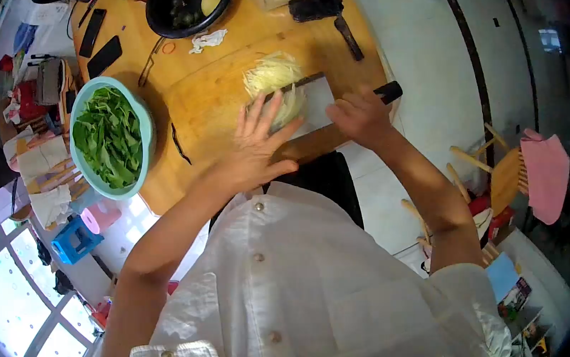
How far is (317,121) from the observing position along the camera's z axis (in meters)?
0.34

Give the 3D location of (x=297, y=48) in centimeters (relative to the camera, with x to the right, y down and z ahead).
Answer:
(2.8, -27.3, 40.3)

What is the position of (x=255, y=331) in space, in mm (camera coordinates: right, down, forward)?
(-23, 130, 151)

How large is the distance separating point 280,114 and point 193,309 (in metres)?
0.32

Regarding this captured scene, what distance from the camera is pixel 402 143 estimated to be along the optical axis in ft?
1.00

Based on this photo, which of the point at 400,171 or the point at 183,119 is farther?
the point at 183,119

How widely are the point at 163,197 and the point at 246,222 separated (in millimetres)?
436

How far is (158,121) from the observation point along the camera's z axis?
1.545 feet

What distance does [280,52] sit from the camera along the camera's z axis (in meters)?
0.39

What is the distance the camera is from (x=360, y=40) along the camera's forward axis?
39.2 centimetres

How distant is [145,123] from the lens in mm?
364

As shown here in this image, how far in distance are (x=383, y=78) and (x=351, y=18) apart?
0.511 feet

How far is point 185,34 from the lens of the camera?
0.34m

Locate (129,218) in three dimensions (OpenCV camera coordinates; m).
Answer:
(-1.347, 0.373, 1.538)

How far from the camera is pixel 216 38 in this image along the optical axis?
1.307 ft

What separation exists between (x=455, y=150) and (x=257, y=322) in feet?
5.48

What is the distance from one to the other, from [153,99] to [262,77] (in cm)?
29.2

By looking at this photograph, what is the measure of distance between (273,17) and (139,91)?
0.39 meters

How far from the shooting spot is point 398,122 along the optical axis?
46.06 inches
